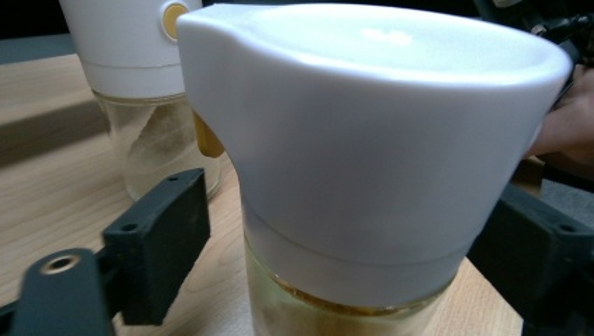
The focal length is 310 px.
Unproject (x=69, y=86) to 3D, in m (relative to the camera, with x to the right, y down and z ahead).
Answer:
(-0.221, -0.080, 0.292)

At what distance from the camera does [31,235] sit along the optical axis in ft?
0.463

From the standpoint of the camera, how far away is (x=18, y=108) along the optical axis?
24.6 centimetres

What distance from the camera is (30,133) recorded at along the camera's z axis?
0.215 m

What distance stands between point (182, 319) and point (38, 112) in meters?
0.233

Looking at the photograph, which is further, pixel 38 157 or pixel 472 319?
pixel 38 157

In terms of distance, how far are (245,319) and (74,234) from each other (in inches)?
3.70

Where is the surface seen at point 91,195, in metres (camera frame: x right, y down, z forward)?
(-0.113, 0.015, 0.166)

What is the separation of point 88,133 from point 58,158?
0.034 meters

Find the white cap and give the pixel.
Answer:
(378, 132)

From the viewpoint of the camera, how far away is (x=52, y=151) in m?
0.198

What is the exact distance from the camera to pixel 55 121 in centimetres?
23.3

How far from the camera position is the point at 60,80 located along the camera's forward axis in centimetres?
30.5

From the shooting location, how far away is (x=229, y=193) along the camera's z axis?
0.582 ft

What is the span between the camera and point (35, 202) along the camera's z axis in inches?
6.25

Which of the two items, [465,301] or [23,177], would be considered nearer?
[465,301]

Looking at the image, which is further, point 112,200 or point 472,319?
point 112,200
